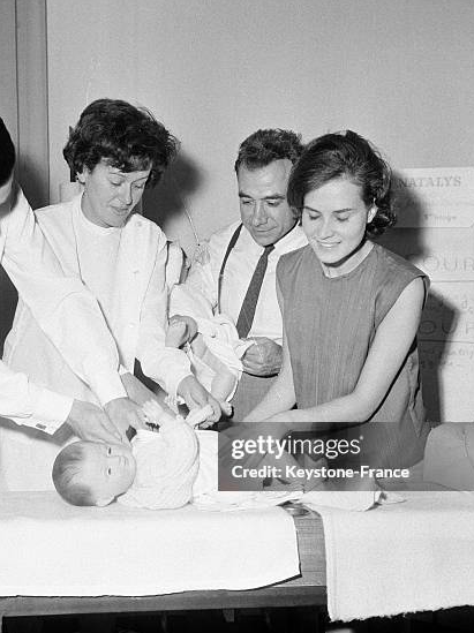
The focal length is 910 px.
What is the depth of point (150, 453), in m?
2.133
